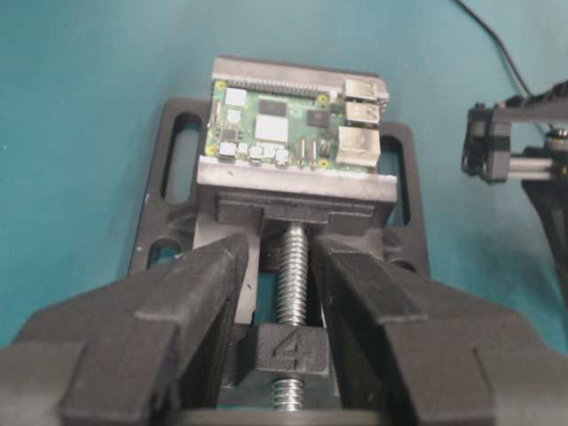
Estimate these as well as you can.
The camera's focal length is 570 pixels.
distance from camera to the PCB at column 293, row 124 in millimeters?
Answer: 312 mm
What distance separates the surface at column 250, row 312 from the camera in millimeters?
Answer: 274 mm
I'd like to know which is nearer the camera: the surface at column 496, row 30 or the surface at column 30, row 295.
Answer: the surface at column 30, row 295
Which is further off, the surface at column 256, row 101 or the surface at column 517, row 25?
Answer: the surface at column 517, row 25
